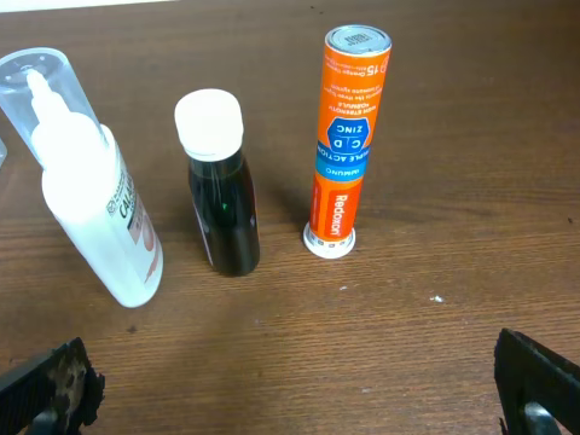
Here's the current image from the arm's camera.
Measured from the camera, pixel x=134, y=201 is 7.9in away.
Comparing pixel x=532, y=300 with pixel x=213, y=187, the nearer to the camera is pixel x=213, y=187.
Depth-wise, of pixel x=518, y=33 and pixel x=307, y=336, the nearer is pixel x=307, y=336.
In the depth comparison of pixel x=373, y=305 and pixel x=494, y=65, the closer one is pixel x=373, y=305.
